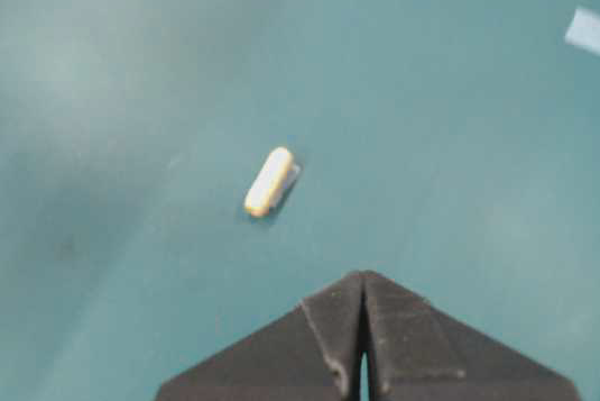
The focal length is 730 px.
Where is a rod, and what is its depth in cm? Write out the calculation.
Position in the image: (271, 181)
Edges: (255, 215), (290, 153)
Apparent span = √((290 − 255)² + (215 − 153)²) = 71 px
Real span ≈ 2.4 cm
Depth = focal length × real span ÷ apparent span = 730 × 2.4 ÷ 71 = 24.7 cm
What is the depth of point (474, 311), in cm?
23.4
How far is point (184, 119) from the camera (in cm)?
23.9
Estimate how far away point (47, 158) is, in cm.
22.5
